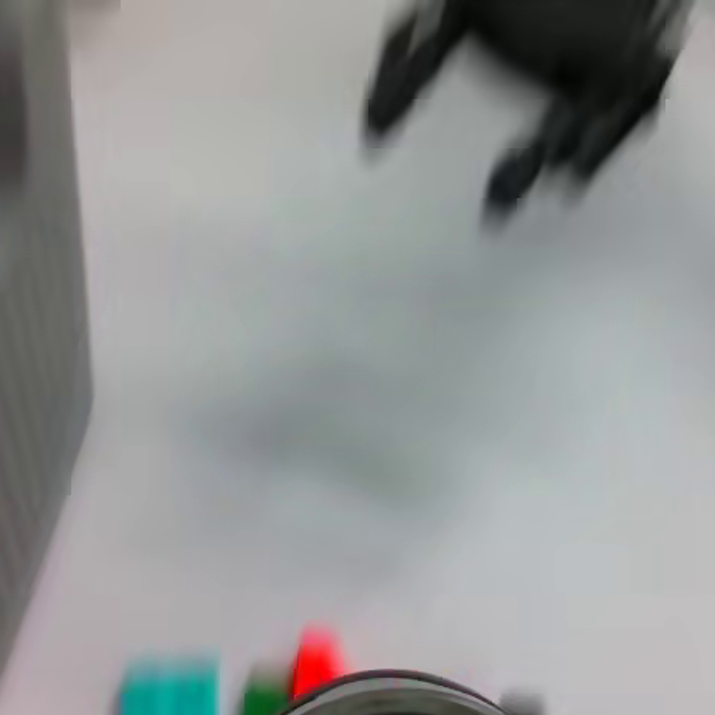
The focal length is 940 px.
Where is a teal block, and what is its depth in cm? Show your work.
Pixel: (171, 700)
Edge pixels: (118, 701), (217, 701)
Size in the image = 217 - 118 = 99 px
True size ≈ 3.2 cm
Distance = focal length * true size / size in the image = 940 * 3.2 / 99 = 30.4 cm
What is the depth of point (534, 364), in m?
0.42
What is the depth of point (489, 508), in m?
0.38
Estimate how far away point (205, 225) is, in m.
0.44
